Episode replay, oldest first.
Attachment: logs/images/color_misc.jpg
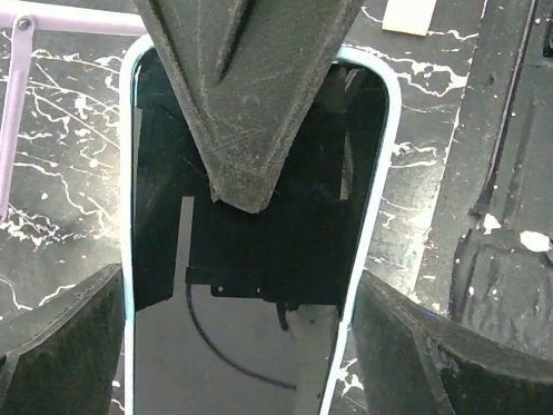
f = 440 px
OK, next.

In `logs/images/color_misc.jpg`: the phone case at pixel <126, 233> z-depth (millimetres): 132
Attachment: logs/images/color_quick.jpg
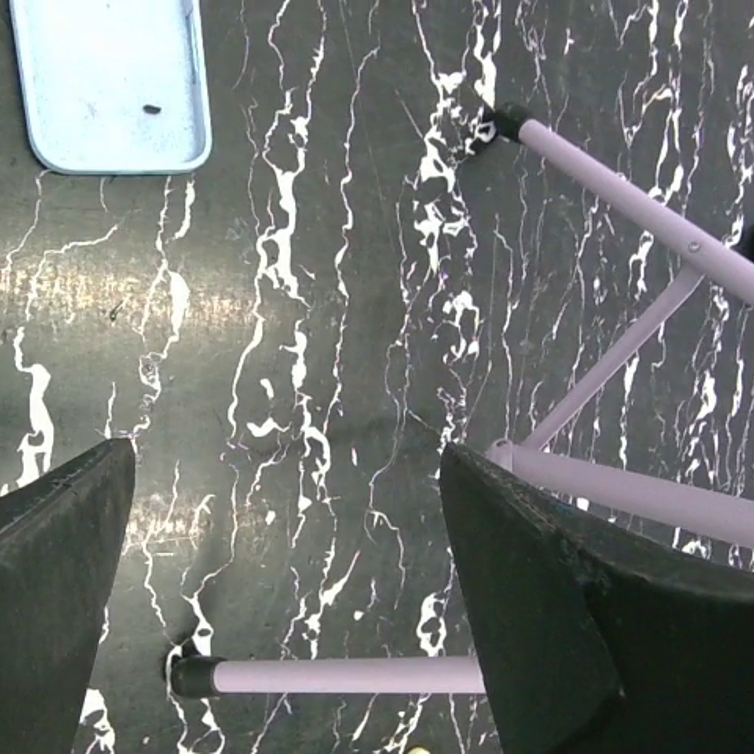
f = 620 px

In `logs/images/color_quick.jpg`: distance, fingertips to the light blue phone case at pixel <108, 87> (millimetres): 194
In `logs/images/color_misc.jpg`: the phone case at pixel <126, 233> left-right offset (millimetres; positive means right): -34
